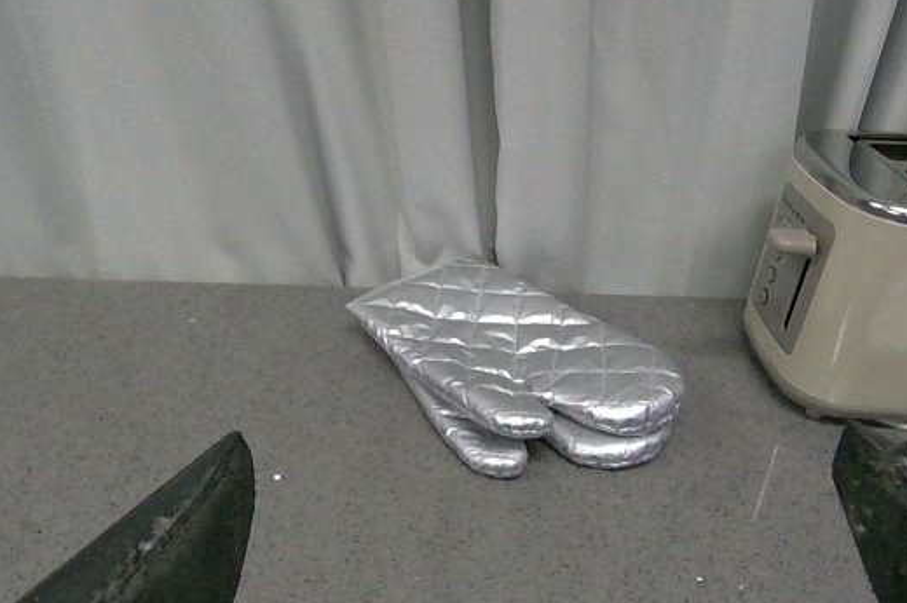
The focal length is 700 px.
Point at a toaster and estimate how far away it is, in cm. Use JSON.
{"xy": [886, 311], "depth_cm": 47.3}
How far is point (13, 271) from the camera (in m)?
0.69
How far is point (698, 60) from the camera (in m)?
0.57
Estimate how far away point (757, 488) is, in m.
0.48
